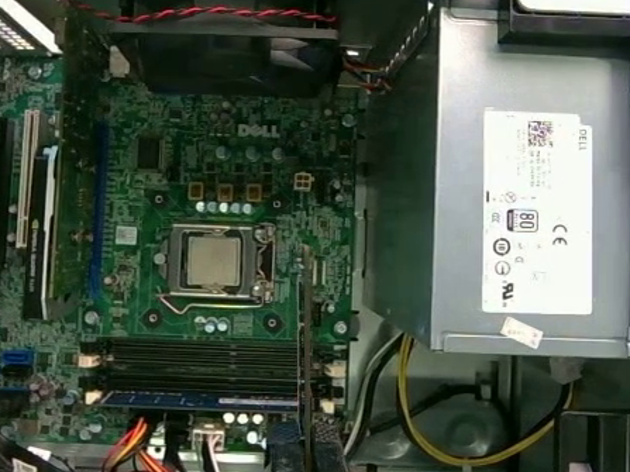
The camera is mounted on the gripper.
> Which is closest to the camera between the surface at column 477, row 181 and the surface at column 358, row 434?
The surface at column 477, row 181
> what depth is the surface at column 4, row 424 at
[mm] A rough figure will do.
327 millimetres
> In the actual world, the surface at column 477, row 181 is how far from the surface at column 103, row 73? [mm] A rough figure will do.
239 millimetres
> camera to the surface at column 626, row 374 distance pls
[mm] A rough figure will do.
239 millimetres
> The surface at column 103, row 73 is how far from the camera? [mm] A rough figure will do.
335 millimetres
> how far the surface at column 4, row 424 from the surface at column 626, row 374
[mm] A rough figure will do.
331 millimetres
